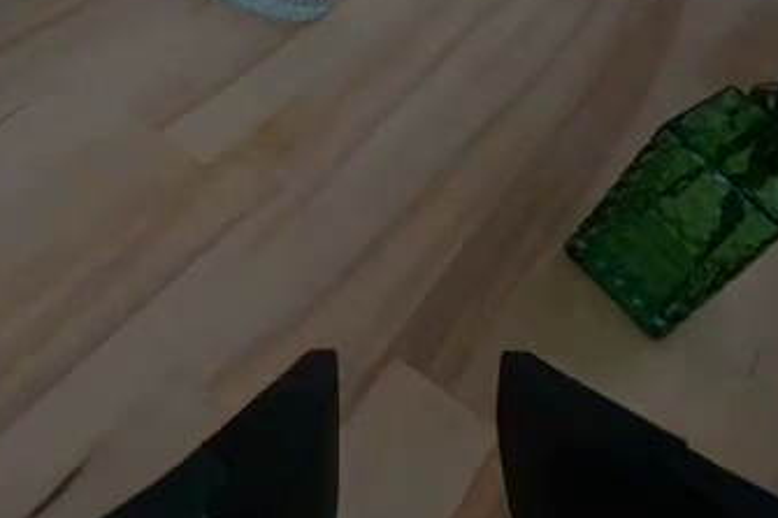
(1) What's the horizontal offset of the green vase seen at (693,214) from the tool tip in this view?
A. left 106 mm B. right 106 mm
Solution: B
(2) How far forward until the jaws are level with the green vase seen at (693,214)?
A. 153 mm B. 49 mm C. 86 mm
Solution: A
